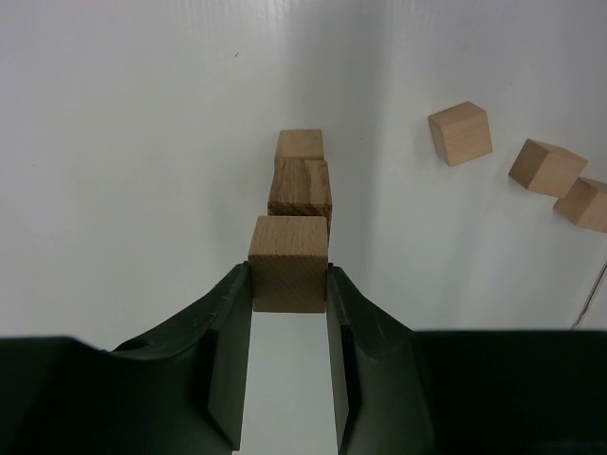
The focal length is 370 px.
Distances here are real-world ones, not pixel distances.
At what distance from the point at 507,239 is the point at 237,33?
264 mm

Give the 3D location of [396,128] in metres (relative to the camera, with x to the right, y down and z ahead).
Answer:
(0.065, -0.071, 0.266)

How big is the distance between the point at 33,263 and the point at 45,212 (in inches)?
2.37

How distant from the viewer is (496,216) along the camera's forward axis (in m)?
0.301

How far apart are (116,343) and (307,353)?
0.199m

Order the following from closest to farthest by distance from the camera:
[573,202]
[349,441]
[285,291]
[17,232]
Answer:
1. [349,441]
2. [285,291]
3. [573,202]
4. [17,232]

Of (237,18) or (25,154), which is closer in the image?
(237,18)

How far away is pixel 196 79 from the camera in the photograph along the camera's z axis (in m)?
0.251

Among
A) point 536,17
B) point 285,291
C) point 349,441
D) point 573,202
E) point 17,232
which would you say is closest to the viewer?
point 349,441

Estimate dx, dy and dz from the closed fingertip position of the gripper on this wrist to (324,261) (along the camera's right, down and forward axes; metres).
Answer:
(0.014, -0.006, -0.005)

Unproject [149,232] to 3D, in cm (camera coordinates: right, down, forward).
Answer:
(-13.3, 0.4, 31.4)

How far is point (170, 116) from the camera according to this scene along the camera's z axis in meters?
0.264

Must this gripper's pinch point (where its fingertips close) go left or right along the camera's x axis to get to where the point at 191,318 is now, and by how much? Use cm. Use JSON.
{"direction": "left", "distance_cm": 2.2}

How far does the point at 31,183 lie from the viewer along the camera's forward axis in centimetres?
29.2

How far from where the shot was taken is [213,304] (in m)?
0.100

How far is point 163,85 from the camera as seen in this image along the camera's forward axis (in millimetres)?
254

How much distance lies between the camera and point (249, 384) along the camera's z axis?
0.411 meters

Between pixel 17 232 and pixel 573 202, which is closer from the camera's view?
pixel 573 202

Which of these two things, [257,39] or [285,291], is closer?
[285,291]

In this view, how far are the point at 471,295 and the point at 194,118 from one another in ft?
0.929

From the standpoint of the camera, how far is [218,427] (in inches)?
3.50

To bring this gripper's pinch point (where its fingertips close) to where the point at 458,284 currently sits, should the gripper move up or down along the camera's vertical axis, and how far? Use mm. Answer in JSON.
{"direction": "down", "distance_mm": 33}

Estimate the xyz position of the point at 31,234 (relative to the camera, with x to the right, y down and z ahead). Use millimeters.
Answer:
(-236, 6, 316)

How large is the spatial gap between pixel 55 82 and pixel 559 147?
359 millimetres

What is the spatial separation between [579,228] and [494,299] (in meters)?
0.092

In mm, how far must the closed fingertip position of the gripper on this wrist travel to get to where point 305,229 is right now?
20

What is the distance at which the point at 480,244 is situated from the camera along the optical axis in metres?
0.314
